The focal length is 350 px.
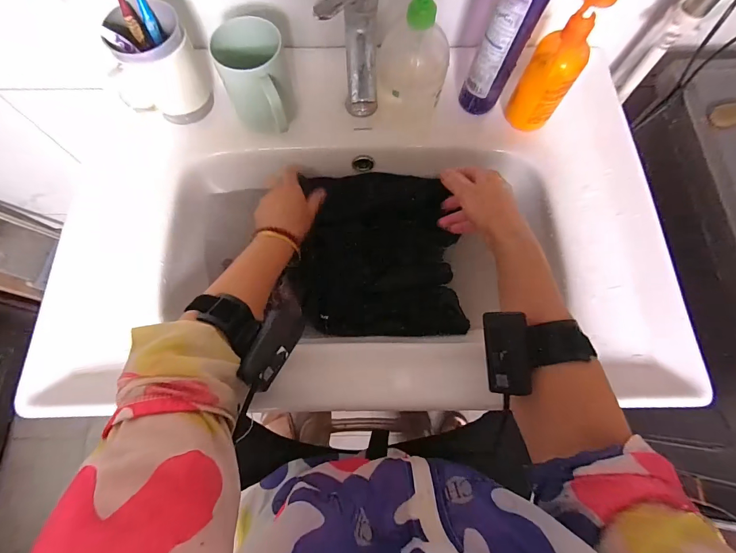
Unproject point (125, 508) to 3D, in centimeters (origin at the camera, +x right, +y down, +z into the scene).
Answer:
(-12.9, 12.3, 18.2)

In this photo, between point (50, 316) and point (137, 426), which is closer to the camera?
point (137, 426)

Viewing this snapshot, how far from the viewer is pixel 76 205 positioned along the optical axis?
1.353 feet

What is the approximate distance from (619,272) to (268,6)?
539mm

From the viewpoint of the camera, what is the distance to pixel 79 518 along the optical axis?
7.23 inches

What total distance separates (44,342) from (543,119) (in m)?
0.64

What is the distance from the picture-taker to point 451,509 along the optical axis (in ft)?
0.99

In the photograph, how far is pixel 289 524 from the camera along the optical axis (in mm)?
217

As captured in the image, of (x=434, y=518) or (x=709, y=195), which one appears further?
(x=709, y=195)

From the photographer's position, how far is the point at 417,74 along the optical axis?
0.44m

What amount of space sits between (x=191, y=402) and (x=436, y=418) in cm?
93.8

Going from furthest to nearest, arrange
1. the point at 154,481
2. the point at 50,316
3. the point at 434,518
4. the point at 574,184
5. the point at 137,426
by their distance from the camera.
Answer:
the point at 574,184
the point at 50,316
the point at 434,518
the point at 137,426
the point at 154,481

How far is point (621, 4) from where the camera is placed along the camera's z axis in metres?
0.46

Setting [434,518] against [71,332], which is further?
[71,332]

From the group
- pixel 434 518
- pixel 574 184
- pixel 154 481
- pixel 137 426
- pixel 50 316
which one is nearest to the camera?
pixel 154 481

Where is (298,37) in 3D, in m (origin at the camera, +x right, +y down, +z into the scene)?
(-0.096, -0.326, 0.479)

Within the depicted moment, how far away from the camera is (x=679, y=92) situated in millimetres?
449

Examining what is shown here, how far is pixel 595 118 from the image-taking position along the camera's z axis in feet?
1.57

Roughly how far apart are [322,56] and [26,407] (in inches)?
21.25

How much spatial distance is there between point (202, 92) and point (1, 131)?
2.227ft

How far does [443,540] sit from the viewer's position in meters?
0.26

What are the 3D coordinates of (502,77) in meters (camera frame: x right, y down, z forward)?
(0.163, -0.242, 0.433)

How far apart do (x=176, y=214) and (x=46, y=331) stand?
0.19 metres
